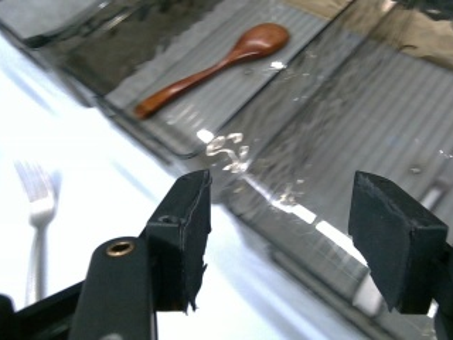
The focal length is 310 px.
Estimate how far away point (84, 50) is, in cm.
36.0
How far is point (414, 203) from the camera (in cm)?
7.8
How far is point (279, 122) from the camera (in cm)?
20.3
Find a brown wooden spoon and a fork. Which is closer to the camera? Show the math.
Brown wooden spoon: pixel (264, 38), depth: about 31.4 cm
Fork: pixel (37, 180), depth: about 28.3 cm
Depths: 28.3 < 31.4
Answer: fork
